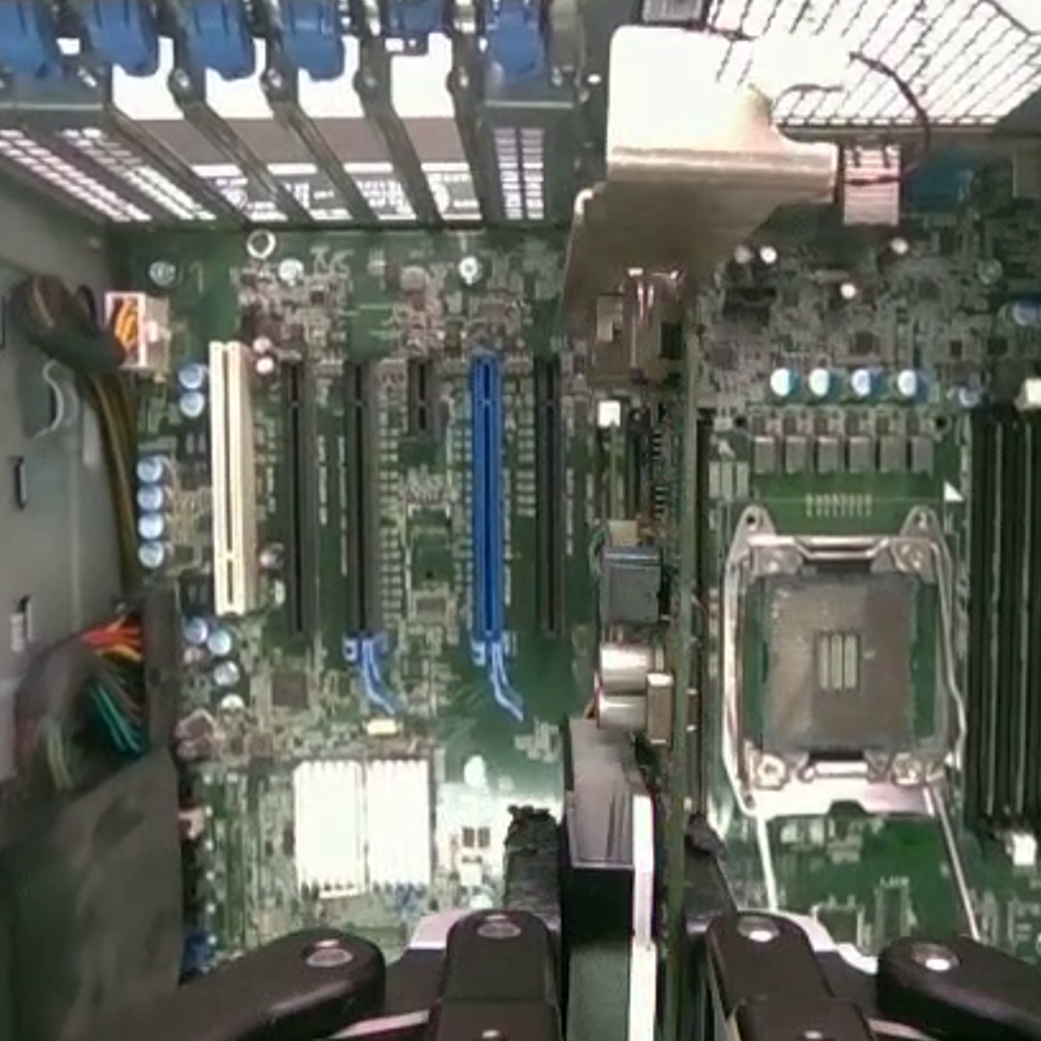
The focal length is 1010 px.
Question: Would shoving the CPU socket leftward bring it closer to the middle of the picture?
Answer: yes

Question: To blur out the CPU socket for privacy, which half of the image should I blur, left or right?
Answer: right

